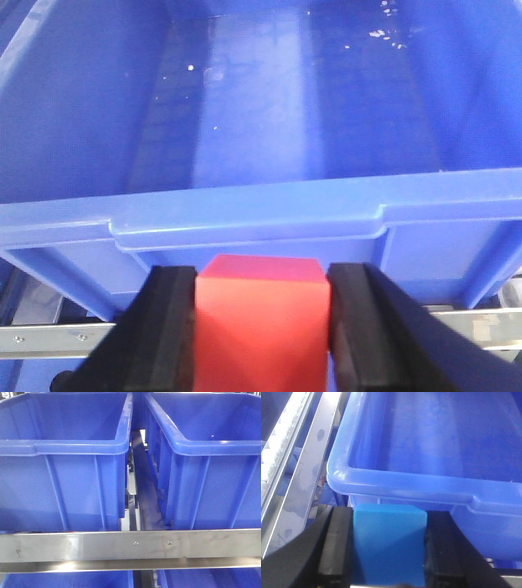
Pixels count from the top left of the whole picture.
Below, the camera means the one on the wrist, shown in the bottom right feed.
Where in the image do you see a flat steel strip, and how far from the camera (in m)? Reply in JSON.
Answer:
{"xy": [310, 478], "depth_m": 0.353}

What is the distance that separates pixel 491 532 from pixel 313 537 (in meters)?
0.203

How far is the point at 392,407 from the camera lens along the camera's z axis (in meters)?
0.497

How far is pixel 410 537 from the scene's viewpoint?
10.2cm

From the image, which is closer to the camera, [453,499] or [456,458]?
[453,499]

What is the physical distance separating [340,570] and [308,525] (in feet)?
0.833

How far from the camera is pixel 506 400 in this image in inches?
21.35

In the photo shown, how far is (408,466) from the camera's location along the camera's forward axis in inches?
15.87

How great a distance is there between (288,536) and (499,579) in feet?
0.932

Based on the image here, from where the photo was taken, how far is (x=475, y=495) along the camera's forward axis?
178 millimetres

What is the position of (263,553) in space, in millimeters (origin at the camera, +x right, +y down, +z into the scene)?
(-168, 83, 300)

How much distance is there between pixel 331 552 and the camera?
84 millimetres

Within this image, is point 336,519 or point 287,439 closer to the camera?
point 336,519

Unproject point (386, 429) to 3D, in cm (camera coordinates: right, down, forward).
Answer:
(-1.1, -12.2, 45.5)

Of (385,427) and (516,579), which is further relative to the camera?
(385,427)

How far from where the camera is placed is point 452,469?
0.407 meters

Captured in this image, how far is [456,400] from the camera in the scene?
0.531 m

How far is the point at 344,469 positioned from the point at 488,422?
1.367 ft
